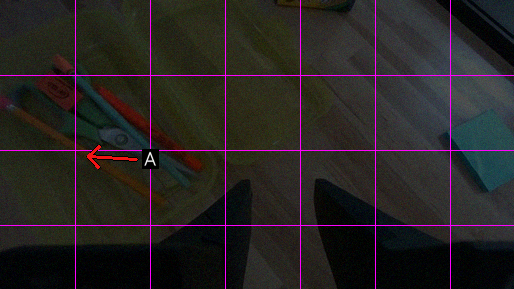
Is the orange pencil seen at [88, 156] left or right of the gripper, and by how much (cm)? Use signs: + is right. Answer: -16.9
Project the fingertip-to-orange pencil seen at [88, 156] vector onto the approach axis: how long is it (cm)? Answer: 12.1
